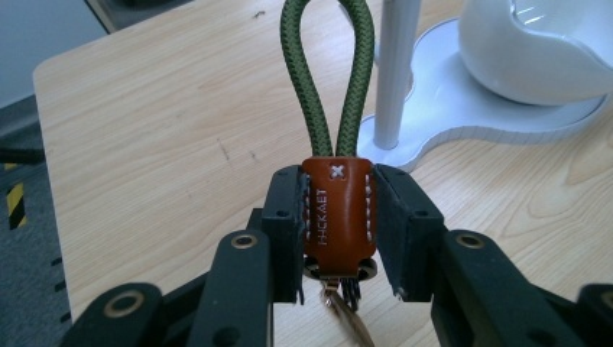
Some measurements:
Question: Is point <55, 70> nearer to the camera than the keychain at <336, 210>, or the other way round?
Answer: keychain at <336, 210>

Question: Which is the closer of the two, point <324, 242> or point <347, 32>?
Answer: point <324, 242>

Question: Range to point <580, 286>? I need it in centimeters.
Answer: 19.4

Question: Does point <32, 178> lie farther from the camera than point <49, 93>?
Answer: Yes

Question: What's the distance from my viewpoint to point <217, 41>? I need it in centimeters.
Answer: 38.0

